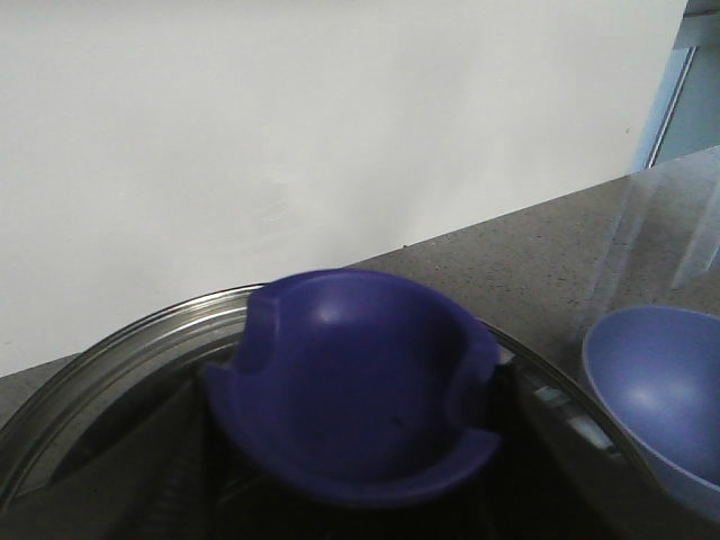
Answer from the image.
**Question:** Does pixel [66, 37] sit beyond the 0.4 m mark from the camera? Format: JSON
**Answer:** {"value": false}

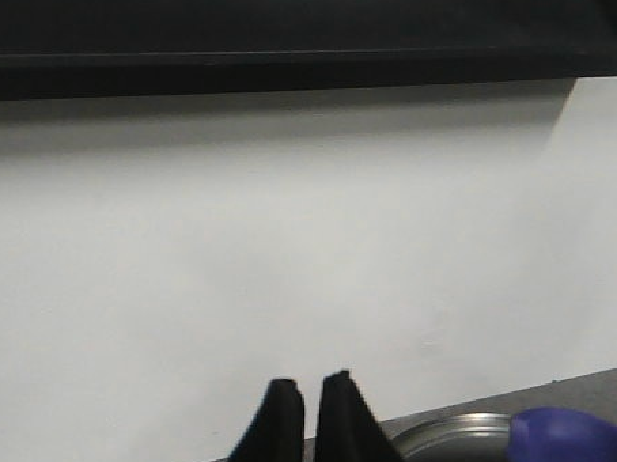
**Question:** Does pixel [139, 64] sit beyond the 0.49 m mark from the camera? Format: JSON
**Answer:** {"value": false}

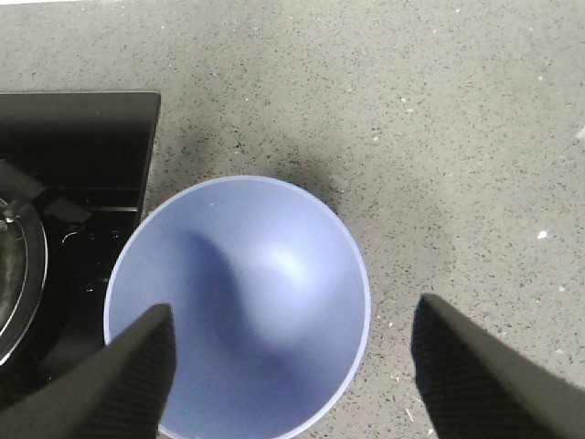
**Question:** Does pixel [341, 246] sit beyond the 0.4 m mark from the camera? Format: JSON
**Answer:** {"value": false}

